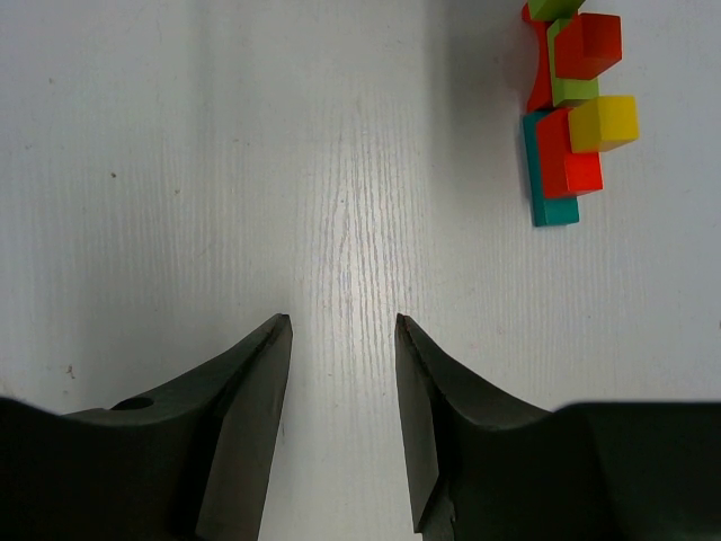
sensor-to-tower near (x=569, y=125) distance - 10 inches.
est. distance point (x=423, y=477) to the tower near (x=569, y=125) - 9 inches.
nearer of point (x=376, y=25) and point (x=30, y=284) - Point (x=30, y=284).
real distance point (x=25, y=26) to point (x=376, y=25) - 8 inches.
